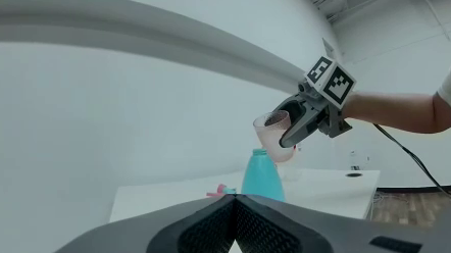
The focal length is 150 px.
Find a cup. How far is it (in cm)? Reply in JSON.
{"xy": [274, 134], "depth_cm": 30.0}
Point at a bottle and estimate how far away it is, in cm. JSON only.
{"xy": [261, 175], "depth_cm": 23.6}
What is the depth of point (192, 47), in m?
0.781
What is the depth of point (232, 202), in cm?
10.1
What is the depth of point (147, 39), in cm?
64.0
